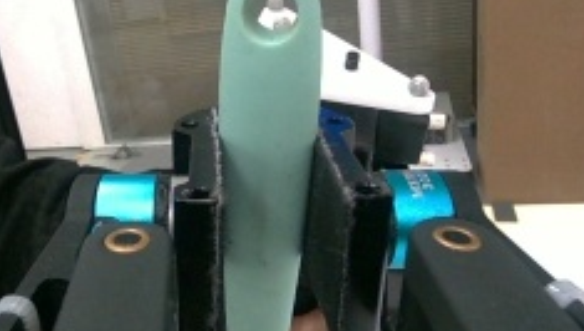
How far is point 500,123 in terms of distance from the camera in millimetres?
1725

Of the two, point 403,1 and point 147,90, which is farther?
point 147,90

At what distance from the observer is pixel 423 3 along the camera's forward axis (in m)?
2.51

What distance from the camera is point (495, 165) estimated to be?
5.842 feet

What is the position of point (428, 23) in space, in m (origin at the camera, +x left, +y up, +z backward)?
(-0.606, 0.646, -2.537)

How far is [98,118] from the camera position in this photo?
2816 mm

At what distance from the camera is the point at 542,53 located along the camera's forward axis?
1626mm

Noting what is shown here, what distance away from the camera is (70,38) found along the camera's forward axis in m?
2.66

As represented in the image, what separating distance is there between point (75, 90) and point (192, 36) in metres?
0.73

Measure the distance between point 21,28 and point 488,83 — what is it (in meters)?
2.29

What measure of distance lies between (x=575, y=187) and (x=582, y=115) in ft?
0.74

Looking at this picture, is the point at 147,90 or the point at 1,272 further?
the point at 147,90

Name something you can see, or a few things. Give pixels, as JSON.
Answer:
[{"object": "spatula", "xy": [269, 145]}]

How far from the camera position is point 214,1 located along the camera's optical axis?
8.312 ft

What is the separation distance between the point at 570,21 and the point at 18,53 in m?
2.51

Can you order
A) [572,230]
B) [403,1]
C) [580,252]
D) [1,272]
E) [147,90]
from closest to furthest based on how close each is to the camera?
[1,272]
[580,252]
[572,230]
[403,1]
[147,90]

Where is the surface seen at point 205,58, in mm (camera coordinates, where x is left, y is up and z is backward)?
(437, 534, -2644)

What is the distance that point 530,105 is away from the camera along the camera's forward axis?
1688 mm
